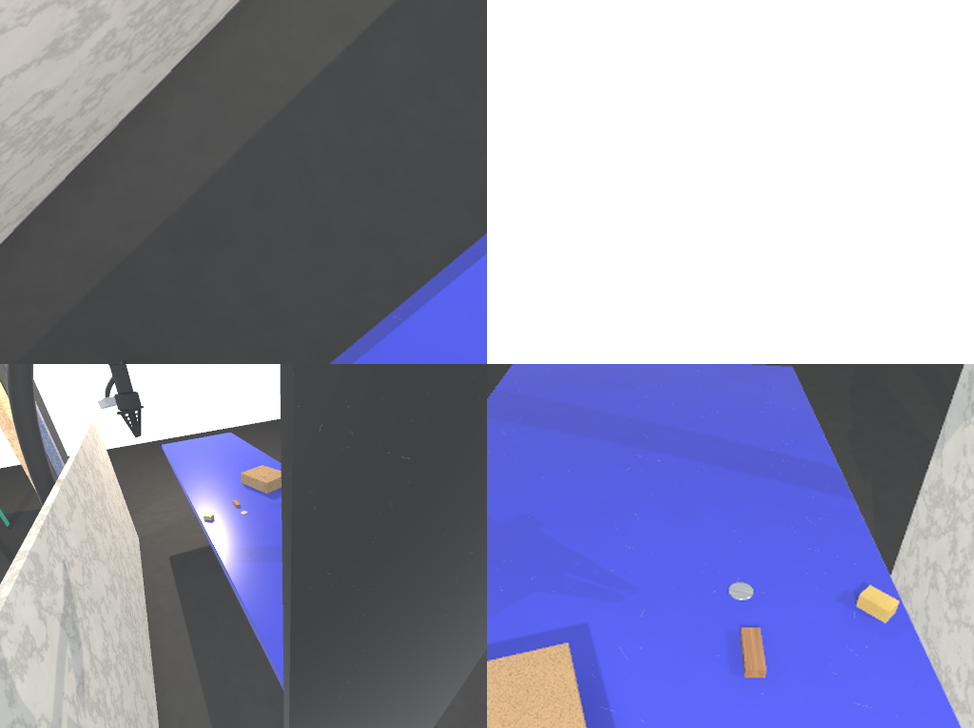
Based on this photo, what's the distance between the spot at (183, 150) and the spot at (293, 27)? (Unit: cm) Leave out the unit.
31.7
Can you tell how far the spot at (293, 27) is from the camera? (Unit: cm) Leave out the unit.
101.3
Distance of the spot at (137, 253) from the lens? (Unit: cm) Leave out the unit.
121.0
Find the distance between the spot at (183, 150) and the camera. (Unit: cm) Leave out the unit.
112.6
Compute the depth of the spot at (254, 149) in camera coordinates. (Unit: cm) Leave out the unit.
109.6
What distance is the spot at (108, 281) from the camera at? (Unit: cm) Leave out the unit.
124.2
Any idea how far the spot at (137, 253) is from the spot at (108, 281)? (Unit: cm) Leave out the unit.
8.9
